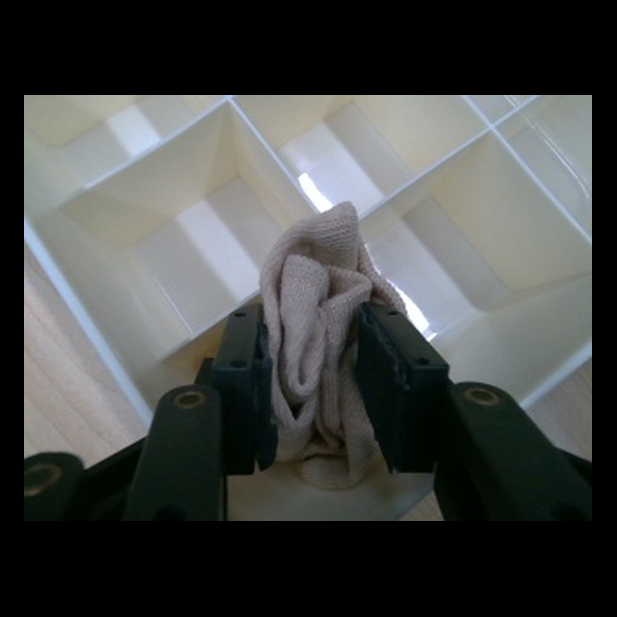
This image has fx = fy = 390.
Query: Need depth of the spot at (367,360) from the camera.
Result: Close to 8.5 cm.
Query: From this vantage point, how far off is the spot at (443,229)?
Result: It's roughly 17.1 cm from the lens.
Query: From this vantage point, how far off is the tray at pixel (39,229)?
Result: Roughly 8.5 cm from the viewpoint.
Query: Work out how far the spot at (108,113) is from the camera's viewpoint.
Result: It's about 16.4 cm away.
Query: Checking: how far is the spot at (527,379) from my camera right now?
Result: About 9.4 cm from the camera.
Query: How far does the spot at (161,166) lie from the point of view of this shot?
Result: The camera is 12.9 cm from the spot at (161,166).
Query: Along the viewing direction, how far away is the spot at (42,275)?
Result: Around 15.5 cm.
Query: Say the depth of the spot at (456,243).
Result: It's roughly 17.1 cm from the lens.
